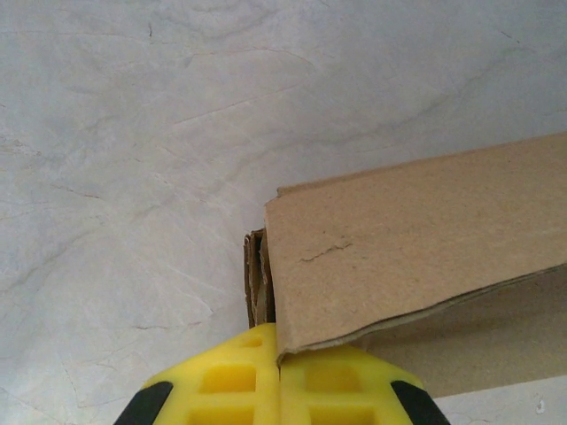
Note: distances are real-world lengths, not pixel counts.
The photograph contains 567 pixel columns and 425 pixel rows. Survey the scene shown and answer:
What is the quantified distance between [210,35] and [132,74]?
0.229 feet

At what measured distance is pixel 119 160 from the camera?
26.4 centimetres

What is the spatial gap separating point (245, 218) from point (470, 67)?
0.216 m

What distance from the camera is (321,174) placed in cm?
26.2

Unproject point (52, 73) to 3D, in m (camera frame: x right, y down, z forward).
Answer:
(-0.180, -0.112, 0.274)

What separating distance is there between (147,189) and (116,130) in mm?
54

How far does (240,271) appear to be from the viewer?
252 millimetres

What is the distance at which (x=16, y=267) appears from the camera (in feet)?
0.825

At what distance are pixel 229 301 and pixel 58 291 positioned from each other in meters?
0.124

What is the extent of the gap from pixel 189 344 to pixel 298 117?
7.33 inches

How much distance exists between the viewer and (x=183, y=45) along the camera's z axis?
27.8 cm

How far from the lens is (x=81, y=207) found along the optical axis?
0.258 m

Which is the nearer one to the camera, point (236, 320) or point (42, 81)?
point (236, 320)

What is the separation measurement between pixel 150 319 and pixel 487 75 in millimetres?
320

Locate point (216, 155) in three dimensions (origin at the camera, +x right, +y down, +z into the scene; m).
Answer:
(-0.047, -0.044, 0.264)

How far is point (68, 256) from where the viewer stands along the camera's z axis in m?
0.253

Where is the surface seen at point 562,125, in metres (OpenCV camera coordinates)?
(0.222, -0.069, 0.269)

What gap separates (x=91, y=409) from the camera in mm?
237

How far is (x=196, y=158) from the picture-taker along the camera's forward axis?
26.4 cm

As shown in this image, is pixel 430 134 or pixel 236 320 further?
pixel 430 134
